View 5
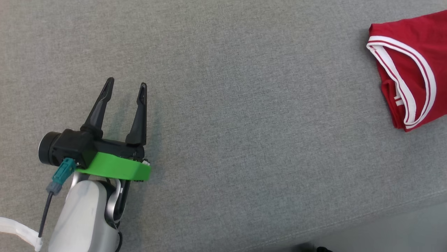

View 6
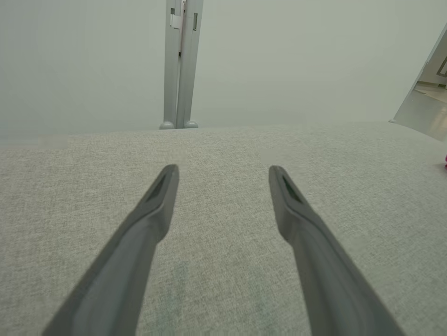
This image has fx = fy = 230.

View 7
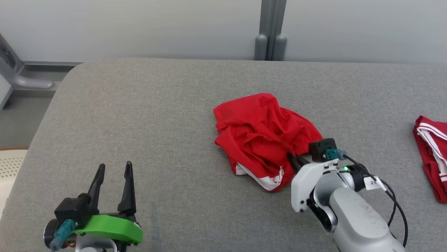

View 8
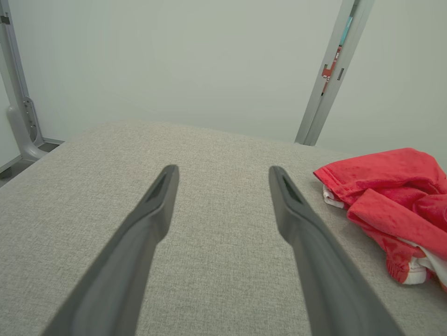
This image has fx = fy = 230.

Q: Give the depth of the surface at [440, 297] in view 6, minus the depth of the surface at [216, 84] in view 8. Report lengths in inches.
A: -22 inches.
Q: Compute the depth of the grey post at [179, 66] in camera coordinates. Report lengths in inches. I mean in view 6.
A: 21 inches.
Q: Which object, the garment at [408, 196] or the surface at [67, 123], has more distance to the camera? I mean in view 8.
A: The surface at [67, 123].
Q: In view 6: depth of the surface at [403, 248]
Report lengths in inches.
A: 7 inches.
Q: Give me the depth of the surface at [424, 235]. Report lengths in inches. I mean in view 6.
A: 8 inches.
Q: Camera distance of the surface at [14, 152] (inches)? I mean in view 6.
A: 8 inches.
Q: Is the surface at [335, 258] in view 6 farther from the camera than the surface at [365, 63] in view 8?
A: No.
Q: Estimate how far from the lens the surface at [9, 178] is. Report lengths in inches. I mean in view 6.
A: 7 inches.
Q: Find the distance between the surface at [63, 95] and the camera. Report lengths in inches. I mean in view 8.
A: 30 inches.
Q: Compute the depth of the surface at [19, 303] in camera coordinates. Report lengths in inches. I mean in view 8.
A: 7 inches.
